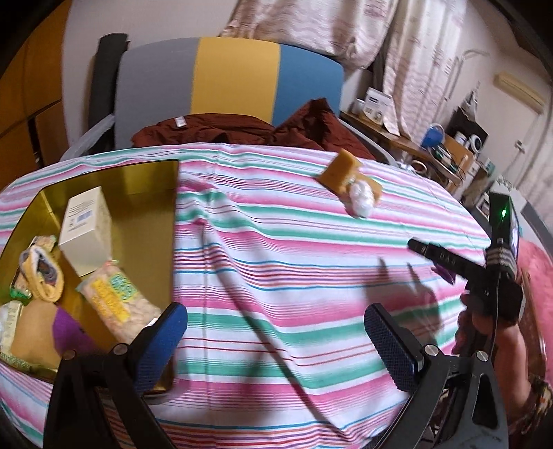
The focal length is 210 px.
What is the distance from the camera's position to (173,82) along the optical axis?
0.643m

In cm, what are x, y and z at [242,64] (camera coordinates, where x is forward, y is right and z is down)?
(68.7, -14.4, -78.0)

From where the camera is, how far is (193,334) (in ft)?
0.526

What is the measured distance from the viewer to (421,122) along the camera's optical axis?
4.039 feet

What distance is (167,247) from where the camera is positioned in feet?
0.723

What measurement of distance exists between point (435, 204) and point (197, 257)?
65.7 centimetres

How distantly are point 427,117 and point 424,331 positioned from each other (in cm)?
190.6

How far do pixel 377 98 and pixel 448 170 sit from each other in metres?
0.940

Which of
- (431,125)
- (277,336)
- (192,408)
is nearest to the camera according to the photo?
(192,408)

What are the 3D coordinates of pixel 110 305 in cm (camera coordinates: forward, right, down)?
(13.2, -13.7, 5.4)

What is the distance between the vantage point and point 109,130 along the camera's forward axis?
658 mm

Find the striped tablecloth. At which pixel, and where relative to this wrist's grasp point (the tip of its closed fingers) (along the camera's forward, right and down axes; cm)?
[277,263], offset (10.1, 0.3, -1.1)

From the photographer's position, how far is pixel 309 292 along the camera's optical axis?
0.708 feet

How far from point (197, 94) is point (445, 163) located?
191.8 cm

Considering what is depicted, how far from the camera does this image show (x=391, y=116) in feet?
3.509

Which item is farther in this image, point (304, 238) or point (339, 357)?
point (304, 238)

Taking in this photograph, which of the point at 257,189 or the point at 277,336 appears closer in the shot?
the point at 277,336

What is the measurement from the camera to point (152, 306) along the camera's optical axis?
0.146 metres
